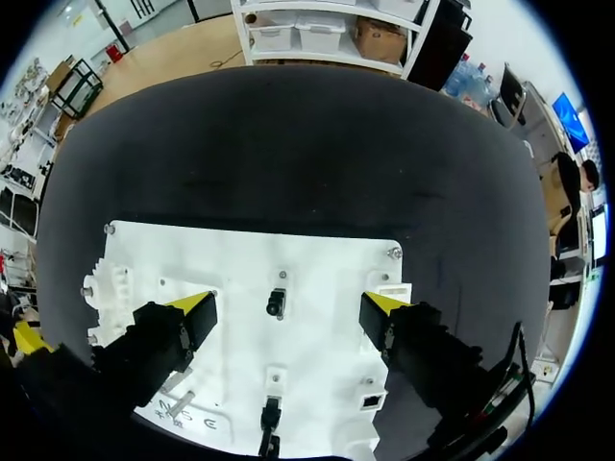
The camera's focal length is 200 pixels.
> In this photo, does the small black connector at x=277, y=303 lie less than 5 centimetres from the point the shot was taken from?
No
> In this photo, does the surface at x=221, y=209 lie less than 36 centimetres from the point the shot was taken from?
Yes
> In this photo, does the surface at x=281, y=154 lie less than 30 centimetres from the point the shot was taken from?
Yes
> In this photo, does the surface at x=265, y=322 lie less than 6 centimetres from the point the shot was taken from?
No
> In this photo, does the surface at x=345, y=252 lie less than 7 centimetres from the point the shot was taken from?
No
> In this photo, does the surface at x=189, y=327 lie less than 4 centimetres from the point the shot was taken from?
No
